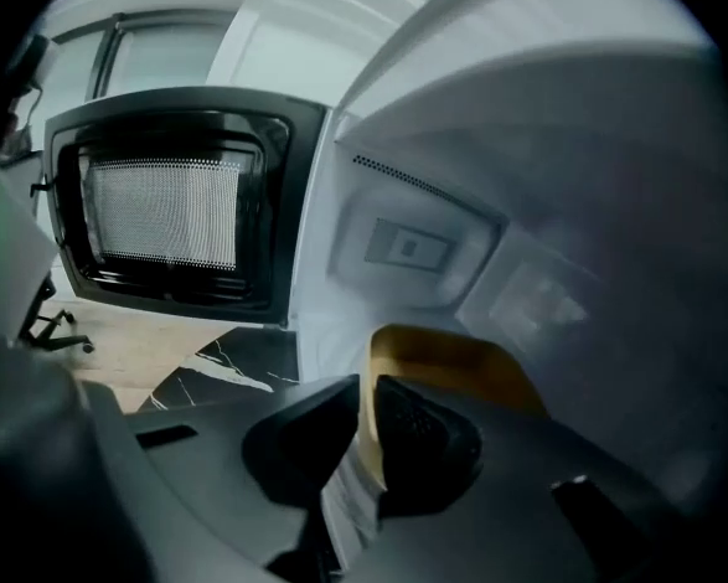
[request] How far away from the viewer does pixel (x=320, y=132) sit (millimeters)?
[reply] The depth is 116 millimeters.
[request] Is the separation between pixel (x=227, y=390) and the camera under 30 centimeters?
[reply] yes
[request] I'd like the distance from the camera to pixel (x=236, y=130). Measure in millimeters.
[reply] 102 millimeters.
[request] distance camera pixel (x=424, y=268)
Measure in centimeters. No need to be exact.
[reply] Maybe 26 centimeters.
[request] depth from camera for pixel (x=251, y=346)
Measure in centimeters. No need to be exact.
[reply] Approximately 20 centimeters.
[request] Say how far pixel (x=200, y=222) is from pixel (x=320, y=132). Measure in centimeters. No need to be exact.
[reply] Around 14 centimeters.
